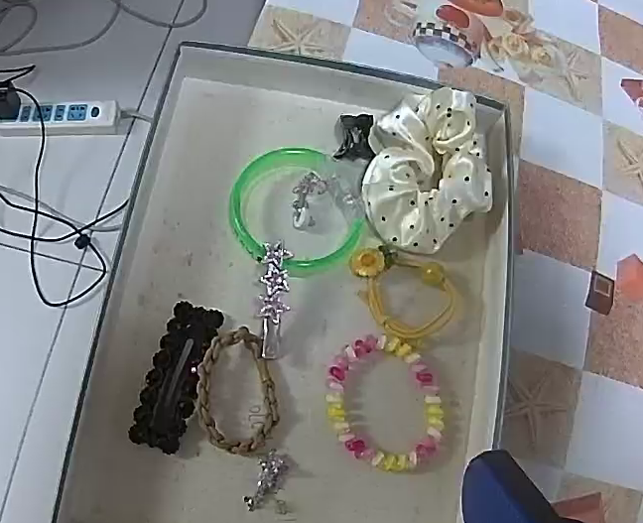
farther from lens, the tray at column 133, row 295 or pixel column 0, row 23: pixel column 0, row 23
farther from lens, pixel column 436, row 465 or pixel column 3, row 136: pixel column 3, row 136
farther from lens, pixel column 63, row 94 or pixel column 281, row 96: pixel column 63, row 94
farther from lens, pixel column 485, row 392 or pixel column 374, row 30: pixel column 374, row 30
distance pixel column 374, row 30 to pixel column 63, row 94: 77.7 centimeters
